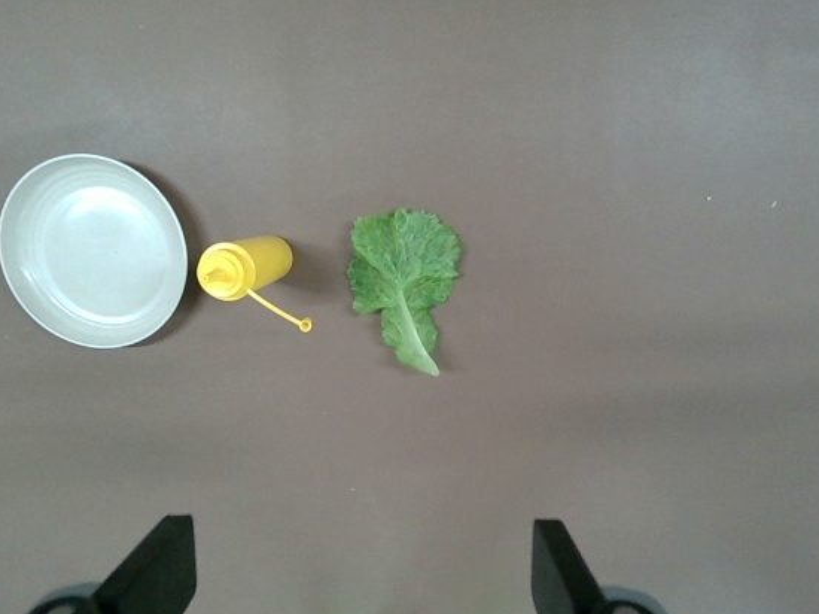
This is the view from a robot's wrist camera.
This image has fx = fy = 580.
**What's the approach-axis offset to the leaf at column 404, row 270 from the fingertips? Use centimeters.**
43 cm

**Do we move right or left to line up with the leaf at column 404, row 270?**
right

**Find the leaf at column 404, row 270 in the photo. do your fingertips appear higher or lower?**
lower

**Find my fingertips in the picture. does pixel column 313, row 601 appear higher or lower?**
lower

